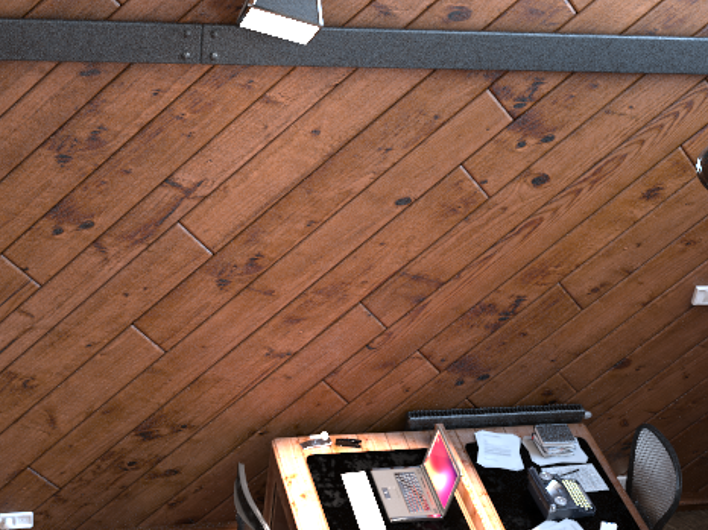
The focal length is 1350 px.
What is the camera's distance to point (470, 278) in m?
6.76

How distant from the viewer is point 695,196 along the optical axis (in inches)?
269

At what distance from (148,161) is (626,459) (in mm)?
3373

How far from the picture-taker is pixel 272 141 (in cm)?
612

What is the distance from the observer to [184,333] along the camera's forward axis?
653 centimetres

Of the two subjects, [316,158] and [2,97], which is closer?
[2,97]

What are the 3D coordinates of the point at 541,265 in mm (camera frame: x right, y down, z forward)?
(944, 3, 6826)

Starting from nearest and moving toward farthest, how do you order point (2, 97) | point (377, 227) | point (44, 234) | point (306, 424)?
point (2, 97) < point (44, 234) < point (377, 227) < point (306, 424)

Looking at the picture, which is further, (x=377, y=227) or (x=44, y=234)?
(x=377, y=227)

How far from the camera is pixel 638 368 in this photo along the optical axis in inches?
289

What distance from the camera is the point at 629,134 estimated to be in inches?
258

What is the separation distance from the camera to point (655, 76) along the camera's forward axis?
642 cm

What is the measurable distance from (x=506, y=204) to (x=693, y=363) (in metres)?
1.63

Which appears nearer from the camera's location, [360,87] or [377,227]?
[360,87]

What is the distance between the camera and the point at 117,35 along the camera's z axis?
5641 millimetres

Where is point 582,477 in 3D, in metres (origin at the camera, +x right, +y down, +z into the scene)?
(1.17, 1.09, 6.86)

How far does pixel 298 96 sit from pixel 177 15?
2.15 feet

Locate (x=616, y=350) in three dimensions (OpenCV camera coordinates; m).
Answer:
(1.40, 0.46, 7.23)

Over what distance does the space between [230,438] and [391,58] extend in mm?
2175

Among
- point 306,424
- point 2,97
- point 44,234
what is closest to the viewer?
point 2,97

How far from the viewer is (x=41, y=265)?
6.15m

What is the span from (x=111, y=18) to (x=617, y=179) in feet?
8.43

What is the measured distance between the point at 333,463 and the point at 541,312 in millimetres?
1336
